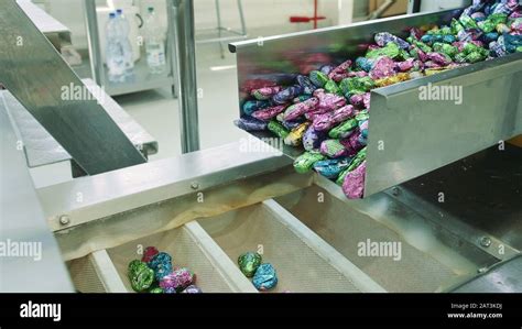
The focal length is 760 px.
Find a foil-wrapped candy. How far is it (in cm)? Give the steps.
Position in the image: (333, 118)
Edges: (314, 127), (354, 109)
Size in pixels = √((354 - 314)² + (127 - 109)²) = 44 px
True size ≈ 4.6 cm
Distance = focal length · true size / size in pixels = 760 · 4.6 / 44 = 79.5 cm
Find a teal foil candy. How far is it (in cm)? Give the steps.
Position in the image: (332, 167)
Edges: (314, 170), (349, 163)
Size in pixels = √((349 - 314)² + (170 - 163)²) = 36 px
True size ≈ 3.6 cm
Distance = focal length · true size / size in pixels = 760 · 3.6 / 36 = 76.0 cm
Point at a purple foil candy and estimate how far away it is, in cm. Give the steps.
Position in the image: (355, 183)
Edges: (349, 198), (362, 162)
Size in pixels = √((362 - 349)² + (198 - 162)²) = 38 px
True size ≈ 3.6 cm
Distance = focal length · true size / size in pixels = 760 · 3.6 / 38 = 72.0 cm
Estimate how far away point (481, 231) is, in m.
0.776
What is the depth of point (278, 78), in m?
0.884
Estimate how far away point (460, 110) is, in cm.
68.8
